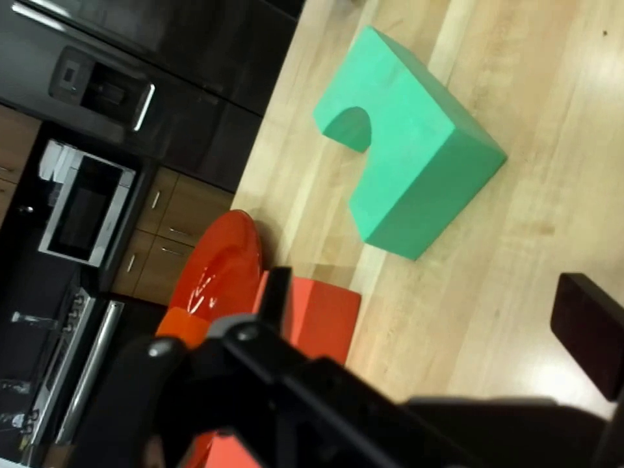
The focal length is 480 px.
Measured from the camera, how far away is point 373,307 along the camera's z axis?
11.35 inches

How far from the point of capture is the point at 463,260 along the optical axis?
0.775 ft

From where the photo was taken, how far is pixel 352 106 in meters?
0.30

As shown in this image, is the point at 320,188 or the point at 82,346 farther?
the point at 82,346

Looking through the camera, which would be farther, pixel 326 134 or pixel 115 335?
pixel 115 335

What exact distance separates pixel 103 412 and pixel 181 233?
211.4 cm

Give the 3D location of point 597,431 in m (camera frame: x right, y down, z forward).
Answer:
(0.051, 0.036, 0.083)

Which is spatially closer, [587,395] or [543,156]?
[587,395]

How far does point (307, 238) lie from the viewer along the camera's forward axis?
386 millimetres

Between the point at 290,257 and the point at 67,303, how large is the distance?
220.1cm

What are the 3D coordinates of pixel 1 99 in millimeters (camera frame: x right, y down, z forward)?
(-1106, -480, 1767)

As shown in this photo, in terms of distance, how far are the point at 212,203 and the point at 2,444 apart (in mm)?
1700

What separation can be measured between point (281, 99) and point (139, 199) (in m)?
1.65

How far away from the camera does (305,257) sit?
37.9 cm

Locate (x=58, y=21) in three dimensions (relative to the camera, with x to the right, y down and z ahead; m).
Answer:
(-0.925, -0.777, 1.797)

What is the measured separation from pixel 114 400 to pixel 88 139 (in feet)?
7.27

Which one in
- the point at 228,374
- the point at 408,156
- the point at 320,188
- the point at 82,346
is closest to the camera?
the point at 228,374

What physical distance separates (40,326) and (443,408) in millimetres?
2643

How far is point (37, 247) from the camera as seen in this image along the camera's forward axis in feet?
7.26

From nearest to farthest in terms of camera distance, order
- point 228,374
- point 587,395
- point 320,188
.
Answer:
point 228,374 < point 587,395 < point 320,188

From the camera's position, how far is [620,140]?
181 millimetres

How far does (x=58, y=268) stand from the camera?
2271 millimetres

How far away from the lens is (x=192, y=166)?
2.06 metres
